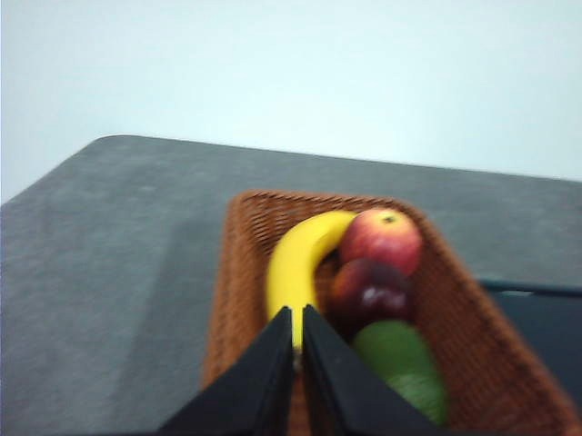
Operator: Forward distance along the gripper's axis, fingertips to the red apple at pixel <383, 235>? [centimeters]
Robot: Approx. 21.0 centimetres.
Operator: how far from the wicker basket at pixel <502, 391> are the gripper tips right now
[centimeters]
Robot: Approx. 20.2 centimetres.
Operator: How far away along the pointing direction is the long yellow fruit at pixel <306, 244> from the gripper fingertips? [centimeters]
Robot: Approx. 21.9 centimetres.
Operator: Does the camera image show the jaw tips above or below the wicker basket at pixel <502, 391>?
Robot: Above.
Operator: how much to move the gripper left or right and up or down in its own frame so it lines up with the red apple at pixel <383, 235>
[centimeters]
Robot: Right: 7.0 centimetres, down: 6.2 centimetres.
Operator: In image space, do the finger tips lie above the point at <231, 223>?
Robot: No.
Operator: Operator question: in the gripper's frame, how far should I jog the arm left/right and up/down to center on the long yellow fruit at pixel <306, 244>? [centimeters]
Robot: Right: 0.6 centimetres, down: 7.4 centimetres.
